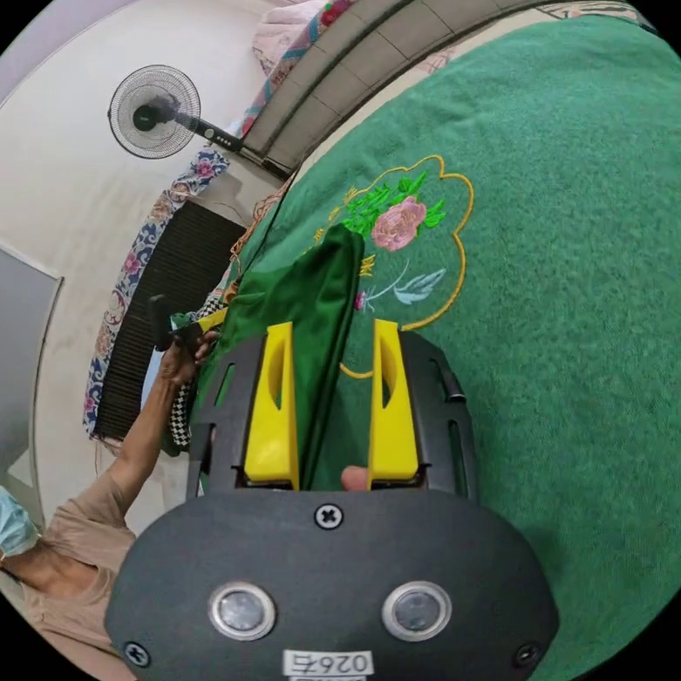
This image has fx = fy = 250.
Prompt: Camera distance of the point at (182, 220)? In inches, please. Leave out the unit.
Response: 50.2

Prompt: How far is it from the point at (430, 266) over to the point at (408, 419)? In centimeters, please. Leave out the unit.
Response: 16.4

